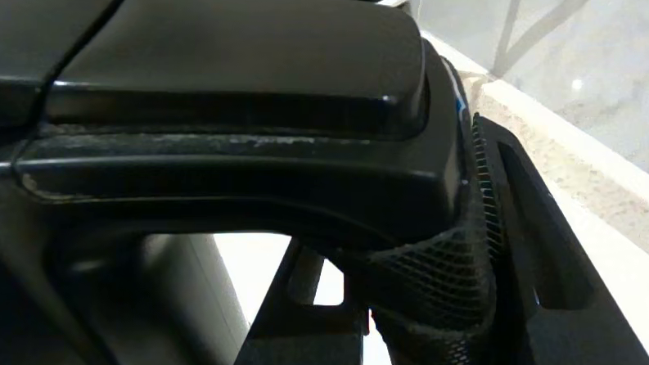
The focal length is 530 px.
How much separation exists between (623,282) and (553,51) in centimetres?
17.2

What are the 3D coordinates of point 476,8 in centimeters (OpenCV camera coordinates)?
(12.6, -14.4, 42.3)

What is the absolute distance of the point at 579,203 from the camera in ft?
1.29

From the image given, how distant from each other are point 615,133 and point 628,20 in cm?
8.3

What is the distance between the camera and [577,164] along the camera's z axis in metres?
0.38

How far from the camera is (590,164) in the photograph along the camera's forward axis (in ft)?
1.21

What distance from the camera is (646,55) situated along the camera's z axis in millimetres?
311

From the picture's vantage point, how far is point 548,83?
1.281ft

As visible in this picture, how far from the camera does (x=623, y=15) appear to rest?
313 mm

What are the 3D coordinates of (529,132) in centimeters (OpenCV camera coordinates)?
(16.3, -4.0, 40.5)

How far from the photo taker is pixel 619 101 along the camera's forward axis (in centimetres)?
34.2

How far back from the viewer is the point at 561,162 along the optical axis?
15.39 inches

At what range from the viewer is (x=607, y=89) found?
0.35 m

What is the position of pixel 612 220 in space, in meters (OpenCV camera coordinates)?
(0.212, 0.028, 0.371)
